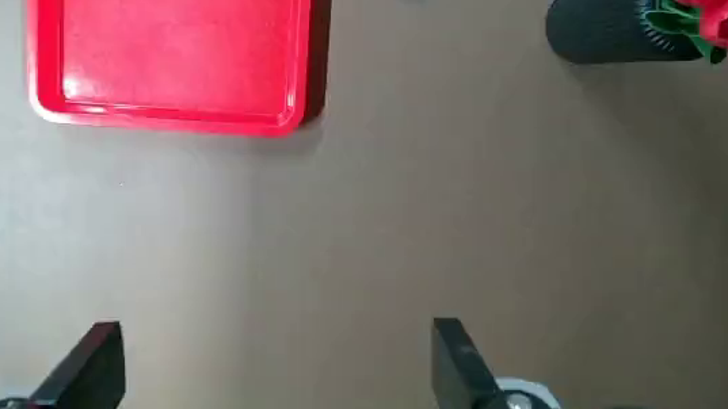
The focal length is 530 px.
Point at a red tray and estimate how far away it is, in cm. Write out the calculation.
Position in the image: (168, 3)
Edge pixels: (28, 7), (307, 21)
Span in pixels = √((307 - 28)² + (21 - 7)²) = 279 px
Real span ≈ 32.6 cm
Depth = focal length · real span / span in pixels = 530 · 32.6 / 279 = 61.9 cm
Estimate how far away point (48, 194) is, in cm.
66.8
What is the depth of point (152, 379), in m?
0.694
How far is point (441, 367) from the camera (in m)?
0.131
